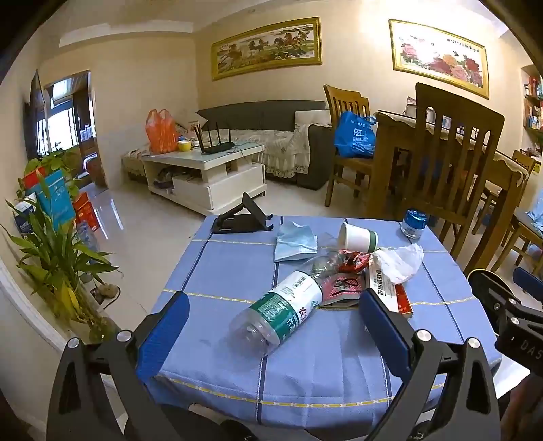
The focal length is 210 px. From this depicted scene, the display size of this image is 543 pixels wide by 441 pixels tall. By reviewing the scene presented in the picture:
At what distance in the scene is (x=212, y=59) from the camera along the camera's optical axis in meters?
2.54

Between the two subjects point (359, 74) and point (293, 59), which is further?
point (293, 59)

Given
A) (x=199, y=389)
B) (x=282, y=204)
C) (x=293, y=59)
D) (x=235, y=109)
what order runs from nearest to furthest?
(x=199, y=389)
(x=282, y=204)
(x=293, y=59)
(x=235, y=109)

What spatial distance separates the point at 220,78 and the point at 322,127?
7.900 feet

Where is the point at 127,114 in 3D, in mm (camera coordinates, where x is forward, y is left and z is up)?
(2248, 2263, 1851)

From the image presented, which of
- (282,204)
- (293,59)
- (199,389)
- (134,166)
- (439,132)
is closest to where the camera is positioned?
(199,389)

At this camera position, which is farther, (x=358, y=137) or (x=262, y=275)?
(x=358, y=137)

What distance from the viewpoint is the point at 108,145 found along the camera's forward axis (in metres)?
2.21

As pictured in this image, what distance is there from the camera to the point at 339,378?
8.47 inches

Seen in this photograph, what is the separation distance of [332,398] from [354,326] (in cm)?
12.1

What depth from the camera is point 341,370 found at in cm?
22.4

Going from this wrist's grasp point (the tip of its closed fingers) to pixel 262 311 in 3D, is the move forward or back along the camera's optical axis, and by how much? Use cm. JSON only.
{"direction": "forward", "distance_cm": 11.3}

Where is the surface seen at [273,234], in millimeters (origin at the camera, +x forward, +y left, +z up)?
(492, 1, -2)

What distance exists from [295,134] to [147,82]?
2806 mm

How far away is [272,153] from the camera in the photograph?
186.0cm

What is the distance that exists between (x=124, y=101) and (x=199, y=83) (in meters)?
1.47

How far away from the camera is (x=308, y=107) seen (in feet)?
6.82

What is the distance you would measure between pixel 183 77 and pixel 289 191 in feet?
10.26

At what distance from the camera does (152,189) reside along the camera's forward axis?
1.93 meters

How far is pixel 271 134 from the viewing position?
6.918 feet

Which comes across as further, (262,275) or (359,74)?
(359,74)

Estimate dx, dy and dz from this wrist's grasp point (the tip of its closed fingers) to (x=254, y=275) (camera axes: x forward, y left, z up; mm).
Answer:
(253, 36, -44)

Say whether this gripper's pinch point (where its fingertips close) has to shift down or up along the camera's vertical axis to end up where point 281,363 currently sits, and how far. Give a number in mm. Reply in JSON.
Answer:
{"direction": "down", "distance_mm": 139}

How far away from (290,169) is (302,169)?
0.366 feet

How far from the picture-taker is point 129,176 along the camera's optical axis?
8.601 feet

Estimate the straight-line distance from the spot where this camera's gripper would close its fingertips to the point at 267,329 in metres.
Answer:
0.13

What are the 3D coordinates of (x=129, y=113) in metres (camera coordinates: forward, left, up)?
(2.261, 2.250, 1.873)
